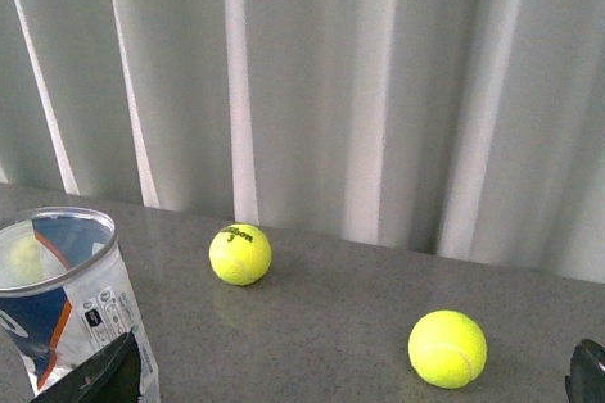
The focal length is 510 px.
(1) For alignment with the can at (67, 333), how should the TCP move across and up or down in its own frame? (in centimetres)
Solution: The gripper should go 12.9 cm left and 10.2 cm down.
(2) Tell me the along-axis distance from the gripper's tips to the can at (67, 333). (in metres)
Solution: 0.123 m more.
